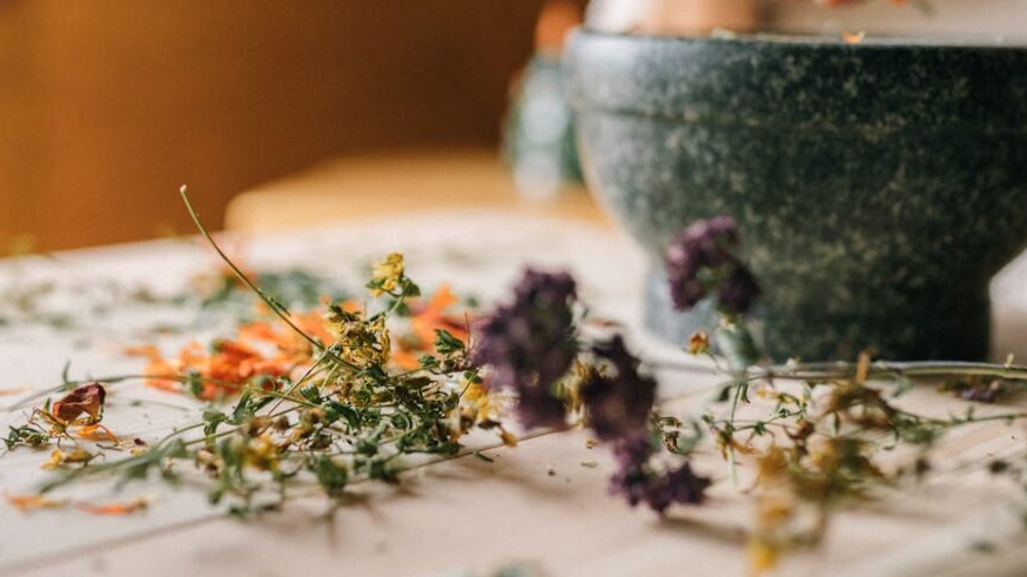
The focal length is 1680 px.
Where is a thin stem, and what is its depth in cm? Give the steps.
Position in the image: (243, 276)
Edges: (181, 188), (315, 348)
Span in the image = √((315 − 181)² + (348 − 188)²) = 209 px
Real span ≈ 5.2 cm
Depth = focal length × real span / span in the image = 1680 × 5.2 / 209 = 41.8 cm
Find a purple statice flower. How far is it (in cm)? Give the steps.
Position in the image: (532, 346)
Edges: (528, 427), (538, 272)
Span in the image = √((538 − 528)² + (427 − 272)²) = 155 px
Real span ≈ 3.4 cm
Depth = focal length × real span / span in the image = 1680 × 3.4 / 155 = 36.9 cm
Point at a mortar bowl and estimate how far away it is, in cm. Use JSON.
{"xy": [839, 172], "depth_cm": 46.5}
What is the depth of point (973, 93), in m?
0.455
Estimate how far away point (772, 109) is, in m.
0.463
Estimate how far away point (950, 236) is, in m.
0.474
